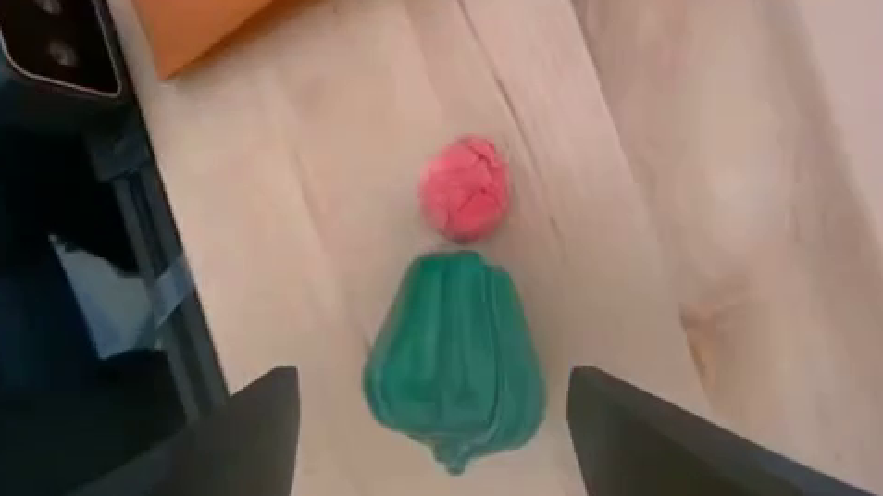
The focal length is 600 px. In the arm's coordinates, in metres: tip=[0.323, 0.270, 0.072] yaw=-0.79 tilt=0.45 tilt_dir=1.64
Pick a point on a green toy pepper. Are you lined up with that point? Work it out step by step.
Green toy pepper: pixel (456, 367)
Spot straight below the gripper: (490, 346)
Gap right in the image: about -0.008 m
Gap up in the image: about -0.005 m
Image right, in the arm's axes = (cos(yaw), sin(yaw)) = (cos(-0.79), sin(-0.79)) = (0.704, -0.710)
Image up, in the arm's axes = (-sin(yaw), cos(yaw)) = (0.710, 0.704)
Move = gap right * image right + gap up * image up = -0.008 * (0.704, -0.710) + (-0.005) * (0.710, 0.704) = (-0.009, 0.002) m
New position = tip + move = (0.323, 0.270) + (-0.009, 0.002) = (0.314, 0.272) m
Distance to move = sqrt((-0.009)^2 + 0.002^2) = 0.009 m
Lined up (within 0.02 m)? 0.009 < 0.02, so yes
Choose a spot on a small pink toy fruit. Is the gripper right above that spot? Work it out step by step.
Small pink toy fruit: pixel (463, 189)
Spot straight below the gripper: (490, 346)
Gap right in the image: about -0.012 m
Gap up in the image: about 0.040 m
Image right, in the arm's axes = (cos(yaw), sin(yaw)) = (cos(-0.79), sin(-0.79)) = (0.704, -0.710)
Image up, in the arm's axes = (-sin(yaw), cos(yaw)) = (0.710, 0.704)
Move = gap right * image right + gap up * image up = -0.012 * (0.704, -0.710) + 0.040 * (0.710, 0.704) = (0.020, 0.037) m
New position = tip + move = (0.323, 0.270) + (0.020, 0.037) = (0.343, 0.307) m
Distance to move = sqrt(0.020^2 + 0.037^2) = 0.042 m
Lined up (within 0.02 m)? 0.042 >= 0.02, so no
